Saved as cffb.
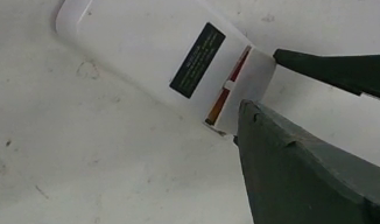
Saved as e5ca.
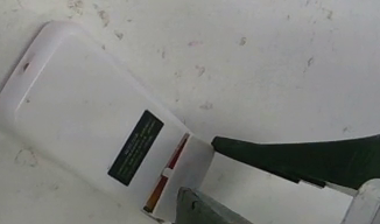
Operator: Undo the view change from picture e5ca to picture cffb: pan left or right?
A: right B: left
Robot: A
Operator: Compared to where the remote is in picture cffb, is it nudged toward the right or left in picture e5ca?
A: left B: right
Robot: A
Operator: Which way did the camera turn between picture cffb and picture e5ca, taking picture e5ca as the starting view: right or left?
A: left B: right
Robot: A
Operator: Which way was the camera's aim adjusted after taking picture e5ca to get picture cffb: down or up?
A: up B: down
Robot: B
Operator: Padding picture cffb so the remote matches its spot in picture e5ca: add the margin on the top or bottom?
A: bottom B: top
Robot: B
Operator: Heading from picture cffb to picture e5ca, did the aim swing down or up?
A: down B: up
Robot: B
